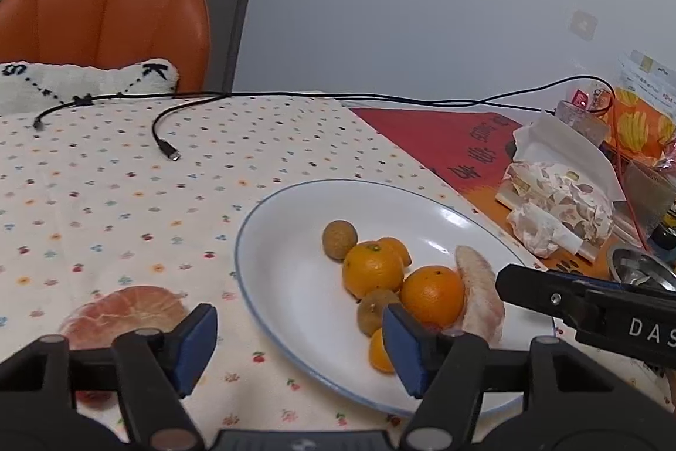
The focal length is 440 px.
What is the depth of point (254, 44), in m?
1.701
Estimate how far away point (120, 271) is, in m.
0.256
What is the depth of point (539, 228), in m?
0.378
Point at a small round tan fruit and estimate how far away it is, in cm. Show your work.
Location: (340, 234)
Endpoints: (325, 253), (351, 224)
Size in pixels = √((351 - 325)² + (253 - 224)²) = 39 px
True size ≈ 2.7 cm
Distance = focal length × true size / size in pixels = 440 × 2.7 / 39 = 30.5 cm
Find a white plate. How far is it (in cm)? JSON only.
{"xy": [291, 287], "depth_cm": 26.9}
